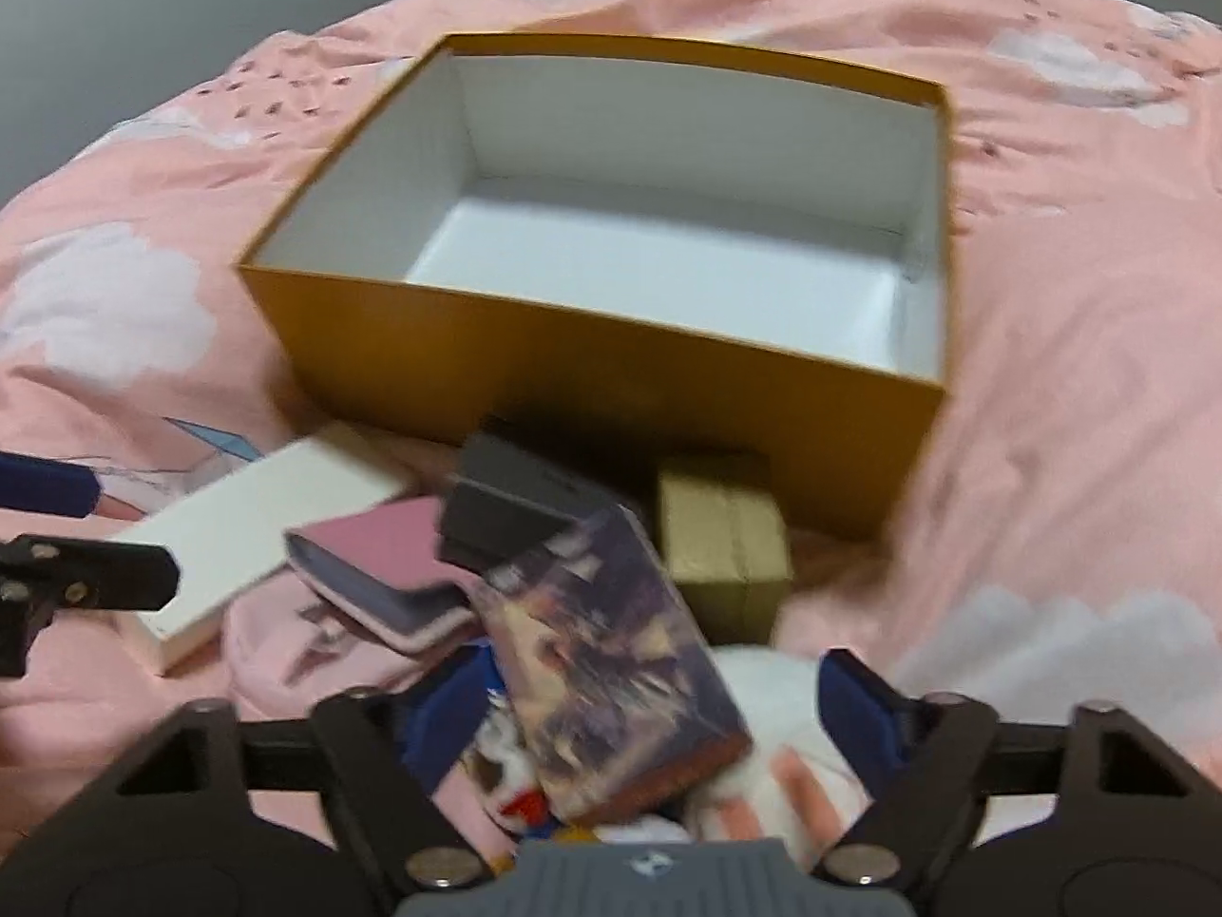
Operator: If the image is turned a quarter turn clockwise, does the white plush toy end up higher or lower than the pink wallet?
Robot: lower
Operator: Compared with the white plush toy, does the pink wallet have more room between it and the photo's bottom edge?
Robot: yes
Operator: Would a robot be mistaken if it reported that the pink wallet appears right of the white plush toy in the camera image?
Robot: yes
Operator: Left or right: which direction should I push the long white box @ (x=240, y=541) to widen its gap from the photo's centre line?
Robot: left
